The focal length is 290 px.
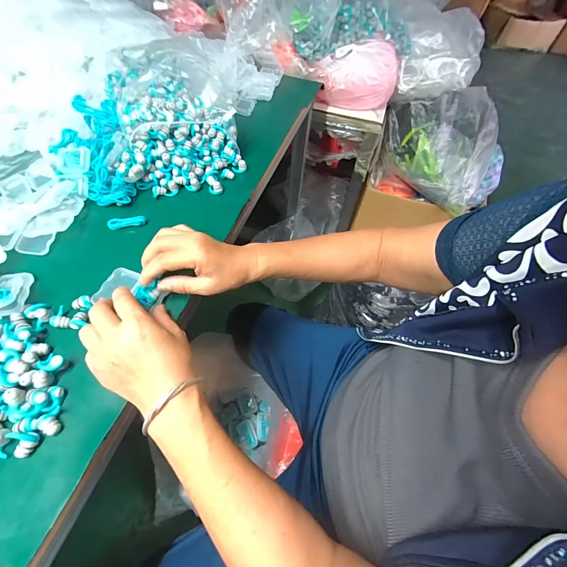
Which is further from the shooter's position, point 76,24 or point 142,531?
point 142,531

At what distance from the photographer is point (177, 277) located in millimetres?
334

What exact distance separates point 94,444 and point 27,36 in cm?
74.3

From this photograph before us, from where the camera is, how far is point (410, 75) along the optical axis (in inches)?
32.54

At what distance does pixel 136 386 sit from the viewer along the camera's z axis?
9.95 inches

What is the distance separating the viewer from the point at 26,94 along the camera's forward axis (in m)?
0.551

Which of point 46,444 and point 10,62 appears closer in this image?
point 46,444

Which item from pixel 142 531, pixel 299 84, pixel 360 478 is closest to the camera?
pixel 360 478

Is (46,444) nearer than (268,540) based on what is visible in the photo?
No

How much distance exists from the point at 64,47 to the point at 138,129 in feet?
1.152

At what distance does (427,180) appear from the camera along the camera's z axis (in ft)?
2.957

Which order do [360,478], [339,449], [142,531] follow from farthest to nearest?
[142,531]
[339,449]
[360,478]

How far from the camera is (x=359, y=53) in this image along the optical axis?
73.1 cm

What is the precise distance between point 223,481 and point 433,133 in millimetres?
955

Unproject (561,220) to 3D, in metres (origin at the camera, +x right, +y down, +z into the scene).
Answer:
(0.193, -0.044, 0.204)

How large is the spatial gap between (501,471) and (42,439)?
0.365 m

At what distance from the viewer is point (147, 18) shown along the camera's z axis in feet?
2.002

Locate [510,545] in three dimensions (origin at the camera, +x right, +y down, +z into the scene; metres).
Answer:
(0.121, 0.140, 0.157)

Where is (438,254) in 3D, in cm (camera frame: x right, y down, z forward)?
(15.8, -2.9, 29.9)

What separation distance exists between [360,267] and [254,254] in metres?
0.141

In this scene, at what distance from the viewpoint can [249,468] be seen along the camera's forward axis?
0.243m

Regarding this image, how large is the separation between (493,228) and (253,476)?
292 mm

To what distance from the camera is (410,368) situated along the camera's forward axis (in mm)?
297
